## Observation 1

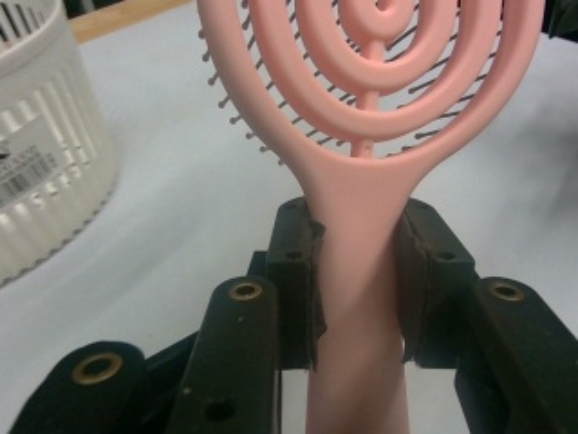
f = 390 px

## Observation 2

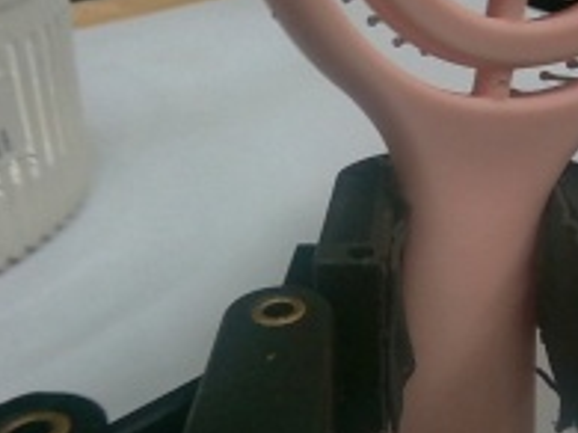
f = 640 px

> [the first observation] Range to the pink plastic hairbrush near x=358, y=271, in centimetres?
approximately 9.0 cm
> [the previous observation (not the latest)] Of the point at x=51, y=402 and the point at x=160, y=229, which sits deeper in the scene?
the point at x=160, y=229
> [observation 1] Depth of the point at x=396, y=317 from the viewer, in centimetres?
approximately 9.3 cm
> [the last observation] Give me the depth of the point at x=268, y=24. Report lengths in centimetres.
approximately 46.4 cm
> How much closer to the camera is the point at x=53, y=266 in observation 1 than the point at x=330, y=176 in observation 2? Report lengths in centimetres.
9.9 cm
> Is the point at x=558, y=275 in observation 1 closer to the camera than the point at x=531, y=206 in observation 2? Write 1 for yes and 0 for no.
0
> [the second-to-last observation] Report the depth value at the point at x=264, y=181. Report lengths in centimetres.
approximately 25.3 cm
